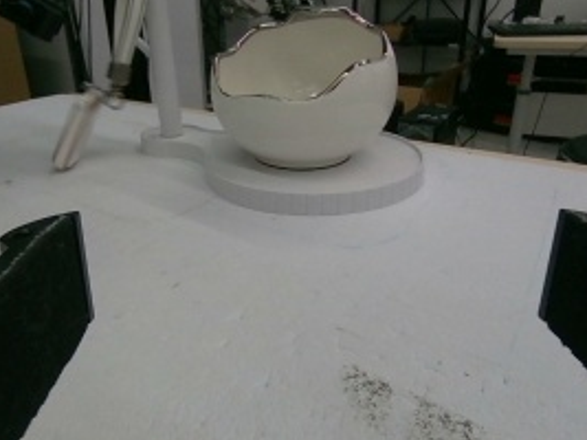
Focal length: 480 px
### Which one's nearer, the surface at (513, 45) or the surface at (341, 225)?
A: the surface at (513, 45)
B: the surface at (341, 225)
B

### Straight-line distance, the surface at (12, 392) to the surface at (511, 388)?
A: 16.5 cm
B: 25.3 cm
A

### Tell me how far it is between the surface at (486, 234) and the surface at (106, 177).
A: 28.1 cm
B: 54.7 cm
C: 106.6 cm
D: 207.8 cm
A

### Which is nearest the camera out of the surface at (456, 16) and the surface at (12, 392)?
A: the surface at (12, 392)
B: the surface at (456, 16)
A

